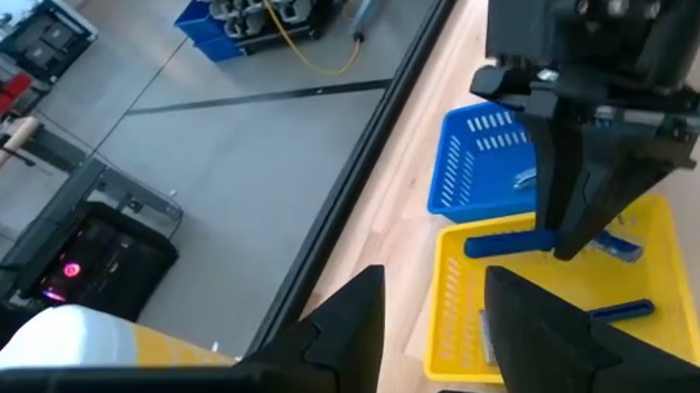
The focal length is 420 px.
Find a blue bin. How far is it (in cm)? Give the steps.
Position in the image: (197, 24)
Edges: (186, 9), (216, 37)
Apparent size = √((216 − 186)² + (37 − 9)²) = 41 px
True size ≈ 32.9 cm
Depth = focal length × true size ÷ apparent size = 420 × 32.9 ÷ 41 = 337.0 cm
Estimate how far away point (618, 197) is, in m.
0.215
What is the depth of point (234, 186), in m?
2.410
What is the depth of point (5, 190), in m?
3.121
